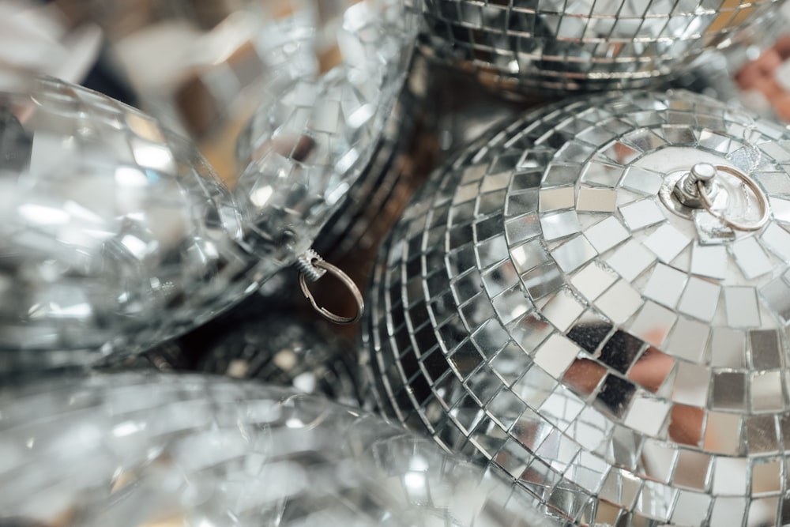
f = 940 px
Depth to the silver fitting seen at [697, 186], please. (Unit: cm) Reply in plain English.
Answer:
The silver fitting seen at [697, 186] appears at a camera distance of 20.4 cm.
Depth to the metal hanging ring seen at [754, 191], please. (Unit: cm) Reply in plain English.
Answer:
In this image, the depth of the metal hanging ring seen at [754, 191] is roughly 20.9 cm.
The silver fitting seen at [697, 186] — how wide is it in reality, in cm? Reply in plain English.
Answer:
Edge to edge, the silver fitting seen at [697, 186] spans 0.8 cm.
